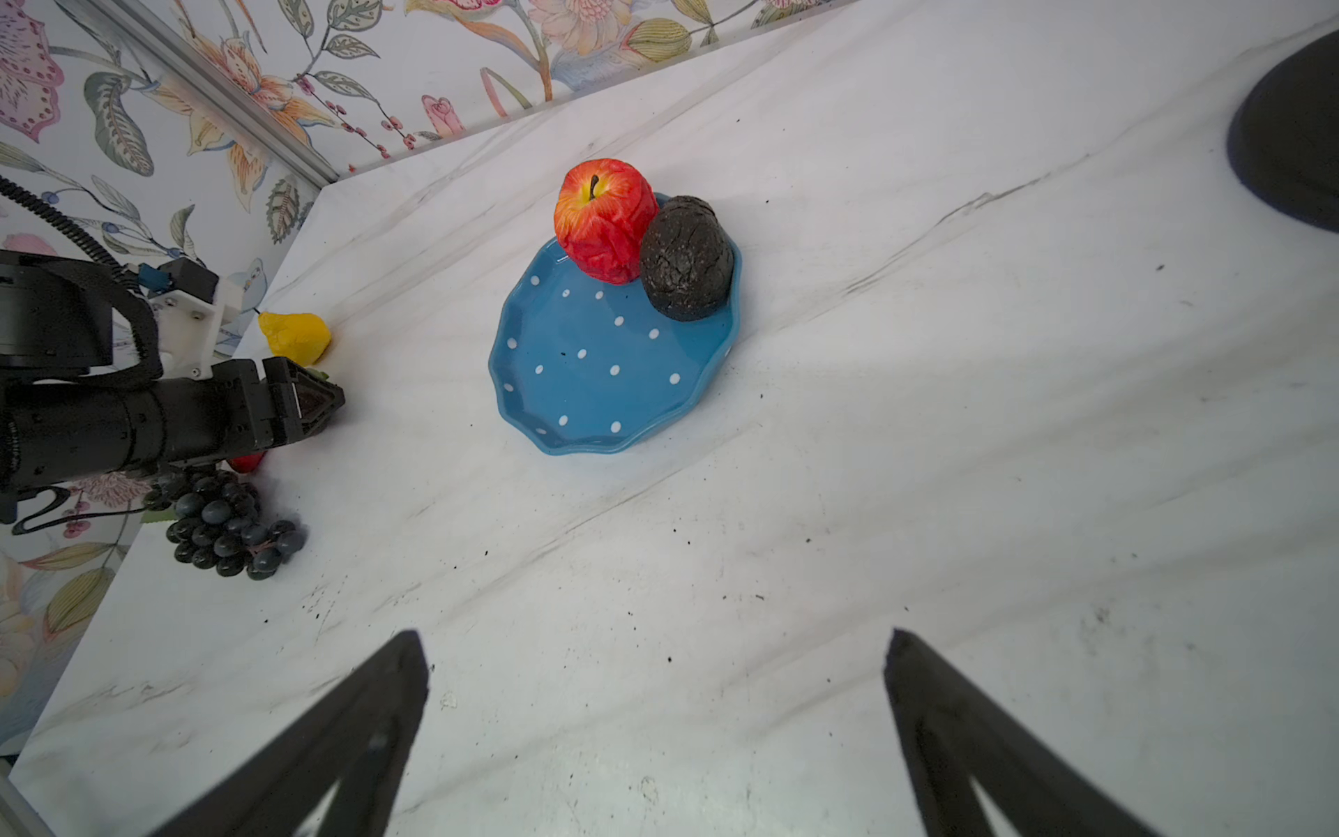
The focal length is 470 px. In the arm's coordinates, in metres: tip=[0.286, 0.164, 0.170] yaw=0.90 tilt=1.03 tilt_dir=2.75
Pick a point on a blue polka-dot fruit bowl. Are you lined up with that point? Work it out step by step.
Blue polka-dot fruit bowl: pixel (602, 370)
Going straight down, the gripper lands at: (792, 674)
Offset right in the image ≈ -0.105 m
Offset up in the image ≈ 0.173 m
Image right, in the arm's axes = (cos(yaw), sin(yaw)) = (cos(0.90), sin(0.90)) = (0.622, 0.783)
Image up, in the arm's axes = (-sin(yaw), cos(yaw)) = (-0.783, 0.622)
Move = offset right * image right + offset up * image up = -0.105 * (0.622, 0.783) + 0.173 * (-0.783, 0.622) = (-0.201, 0.025) m
New position = tip + move = (0.286, 0.164) + (-0.201, 0.025) = (0.085, 0.189) m
Length of the move = sqrt((-0.201)^2 + 0.025^2) = 0.203 m
Lined up (within 0.02 m)? 0.203 >= 0.02, so no
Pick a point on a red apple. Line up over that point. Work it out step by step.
Red apple: pixel (607, 210)
Going straight down, the gripper lands at: (792, 674)
Offset right in the image ≈ -0.071 m
Offset up in the image ≈ 0.239 m
Image right, in the arm's axes = (cos(yaw), sin(yaw)) = (cos(0.90), sin(0.90)) = (0.622, 0.783)
Image up, in the arm's axes = (-sin(yaw), cos(yaw)) = (-0.783, 0.622)
Move = offset right * image right + offset up * image up = -0.071 * (0.622, 0.783) + 0.239 * (-0.783, 0.622) = (-0.231, 0.093) m
New position = tip + move = (0.286, 0.164) + (-0.231, 0.093) = (0.055, 0.257) m
Length of the move = sqrt((-0.231)^2 + 0.093^2) = 0.249 m
Lined up before the move (within 0.02 m)? 0.249 >= 0.02, so no
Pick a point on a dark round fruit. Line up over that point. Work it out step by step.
Dark round fruit: pixel (290, 542)
Going straight down, the gripper lands at: (792, 674)
Offset right in the image ≈ -0.398 m
Offset up in the image ≈ 0.086 m
Image right, in the arm's axes = (cos(yaw), sin(yaw)) = (cos(0.90), sin(0.90)) = (0.622, 0.783)
Image up, in the arm's axes = (-sin(yaw), cos(yaw)) = (-0.783, 0.622)
Move = offset right * image right + offset up * image up = -0.398 * (0.622, 0.783) + 0.086 * (-0.783, 0.622) = (-0.315, -0.258) m
New position = tip + move = (0.286, 0.164) + (-0.315, -0.258) = (-0.029, -0.094) m
Length of the move = sqrt((-0.315)^2 + (-0.258)^2) = 0.407 m
Lined up before the move (within 0.02 m)? 0.407 >= 0.02, so no
